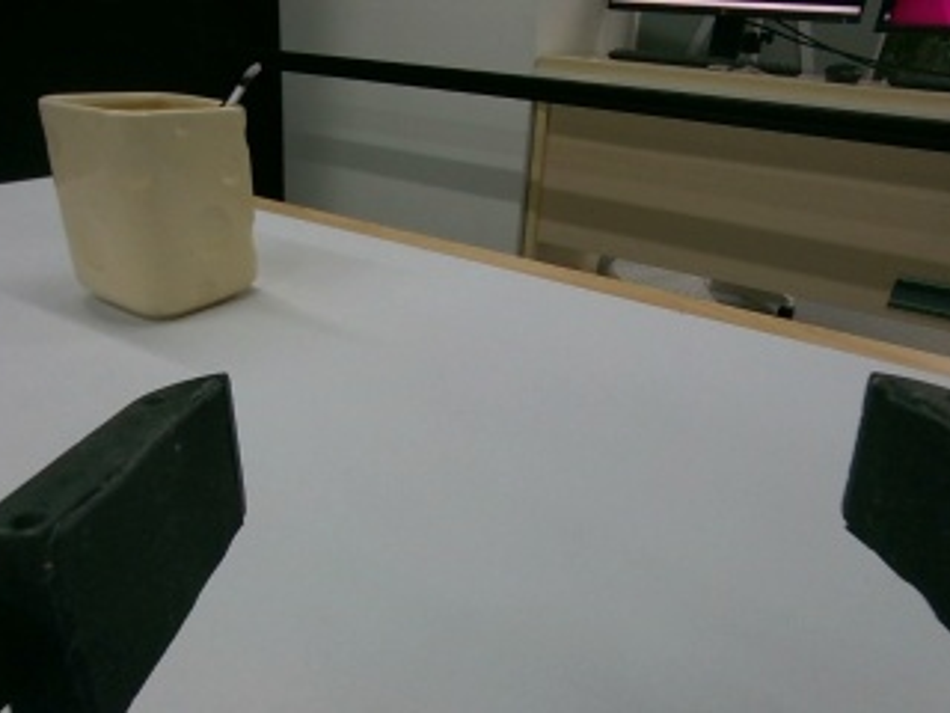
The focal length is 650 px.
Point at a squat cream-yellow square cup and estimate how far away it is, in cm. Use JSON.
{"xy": [146, 150], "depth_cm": 31.2}
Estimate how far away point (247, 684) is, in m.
0.17
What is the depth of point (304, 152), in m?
1.80
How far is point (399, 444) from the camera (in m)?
0.27
